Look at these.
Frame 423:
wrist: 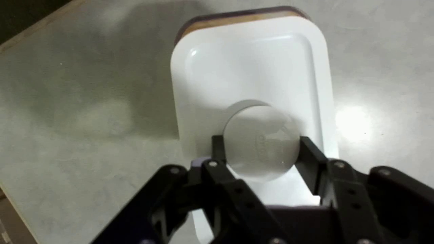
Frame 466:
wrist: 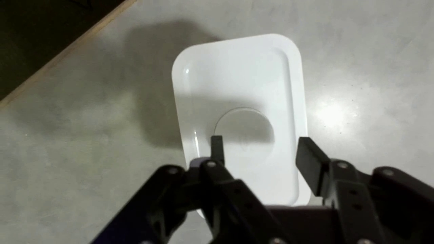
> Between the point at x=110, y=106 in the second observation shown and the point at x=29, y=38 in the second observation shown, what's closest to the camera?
The point at x=110, y=106 in the second observation shown
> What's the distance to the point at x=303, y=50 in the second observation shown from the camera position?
About 35.2 cm
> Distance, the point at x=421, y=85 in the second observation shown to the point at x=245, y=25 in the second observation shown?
About 26.8 cm
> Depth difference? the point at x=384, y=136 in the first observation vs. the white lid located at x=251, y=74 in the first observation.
About 16.4 cm
